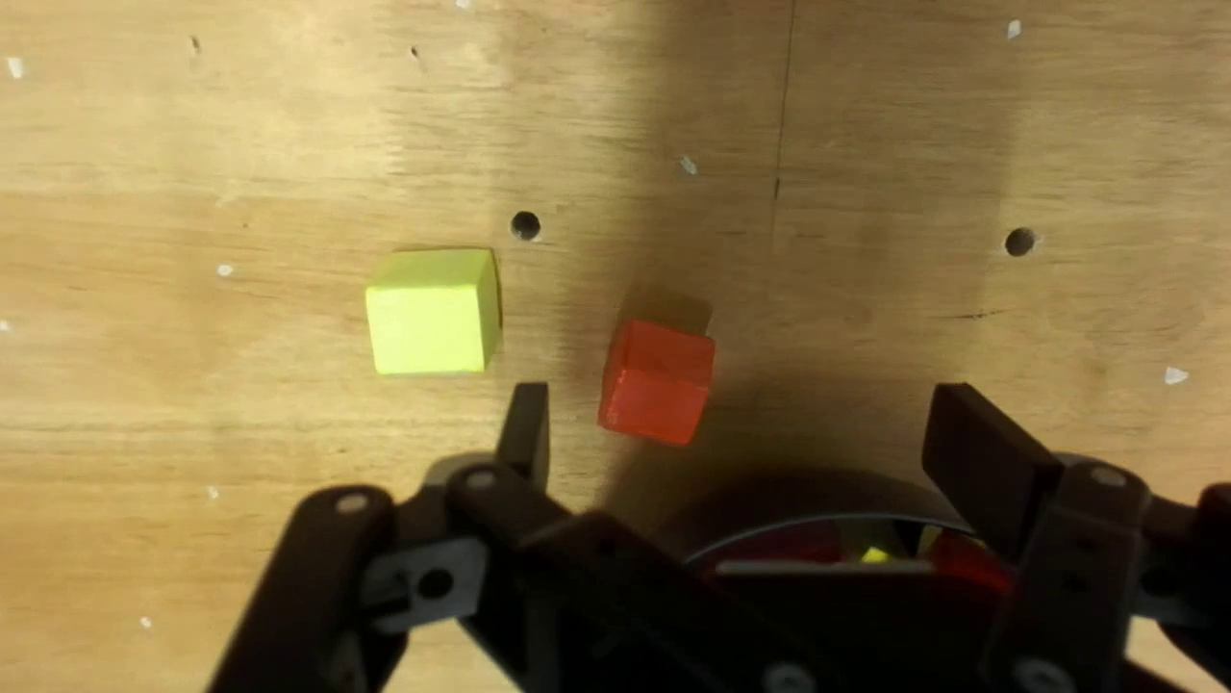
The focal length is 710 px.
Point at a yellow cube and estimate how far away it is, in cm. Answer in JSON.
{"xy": [428, 321], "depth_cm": 20.9}
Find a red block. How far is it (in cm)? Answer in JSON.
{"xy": [660, 383], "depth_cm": 20.7}
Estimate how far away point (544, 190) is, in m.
0.23
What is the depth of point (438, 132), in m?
0.22
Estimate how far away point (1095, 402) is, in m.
0.24
